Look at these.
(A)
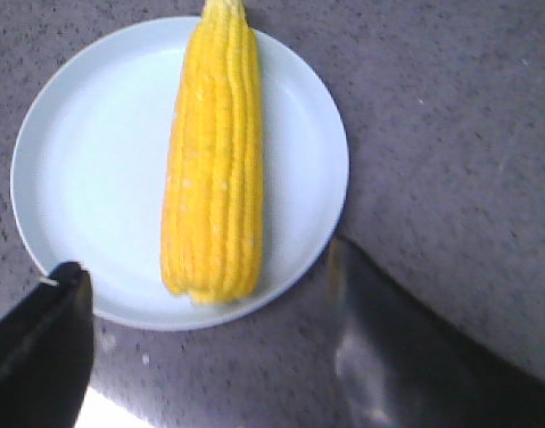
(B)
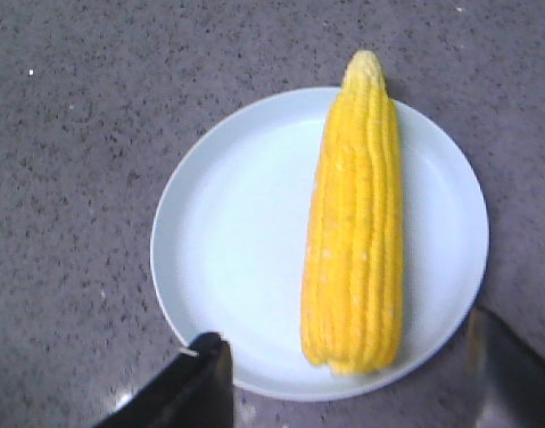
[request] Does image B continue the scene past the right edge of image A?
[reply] no
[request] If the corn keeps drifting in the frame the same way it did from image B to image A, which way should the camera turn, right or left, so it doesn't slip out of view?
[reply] left
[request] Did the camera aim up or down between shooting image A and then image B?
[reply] up
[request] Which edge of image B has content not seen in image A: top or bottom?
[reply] top
